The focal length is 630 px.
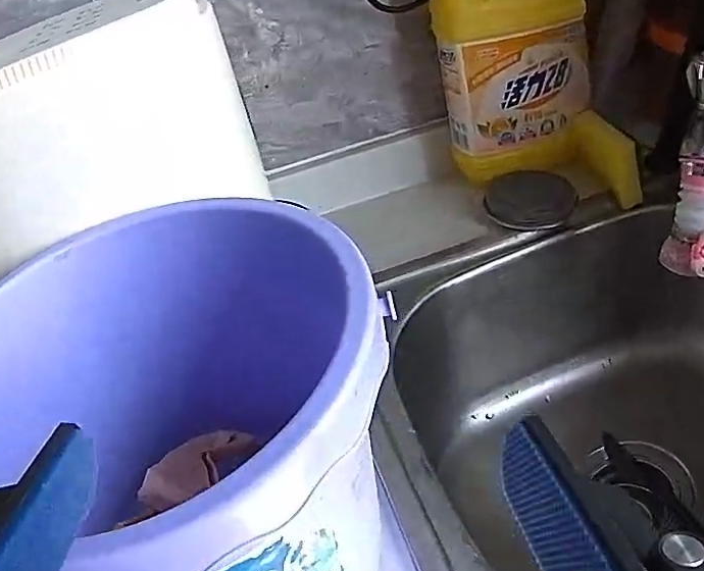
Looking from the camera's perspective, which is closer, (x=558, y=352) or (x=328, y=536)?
(x=328, y=536)

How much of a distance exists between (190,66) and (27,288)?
137 mm

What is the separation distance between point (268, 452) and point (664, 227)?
46.9 centimetres

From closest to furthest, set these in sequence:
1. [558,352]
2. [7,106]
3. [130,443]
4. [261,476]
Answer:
[261,476] → [7,106] → [130,443] → [558,352]

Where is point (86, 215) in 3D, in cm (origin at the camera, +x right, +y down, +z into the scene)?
(-13.4, -3.5, 29.6)

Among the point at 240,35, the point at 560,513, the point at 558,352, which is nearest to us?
the point at 560,513

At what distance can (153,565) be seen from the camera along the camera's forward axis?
14.6 centimetres

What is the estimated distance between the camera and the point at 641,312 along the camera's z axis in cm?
55.6

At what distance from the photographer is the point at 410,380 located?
471 mm

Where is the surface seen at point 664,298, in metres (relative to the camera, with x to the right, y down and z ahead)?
(0.297, 0.015, 0.544)

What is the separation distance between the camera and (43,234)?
0.29 meters

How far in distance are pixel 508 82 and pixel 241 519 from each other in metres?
0.45

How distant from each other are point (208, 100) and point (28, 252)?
125mm

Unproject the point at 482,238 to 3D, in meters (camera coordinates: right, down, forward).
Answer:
(0.107, -0.038, 0.509)

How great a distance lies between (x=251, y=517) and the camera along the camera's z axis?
15.5cm

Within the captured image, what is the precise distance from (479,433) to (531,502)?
0.45 meters

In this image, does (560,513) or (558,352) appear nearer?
(560,513)

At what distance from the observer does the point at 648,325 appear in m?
0.56

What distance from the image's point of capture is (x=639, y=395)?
541mm

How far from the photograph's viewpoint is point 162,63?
28.4 centimetres

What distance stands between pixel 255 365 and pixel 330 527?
12.3 centimetres

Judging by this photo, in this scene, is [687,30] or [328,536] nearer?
[328,536]

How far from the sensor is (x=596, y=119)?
52.1 cm
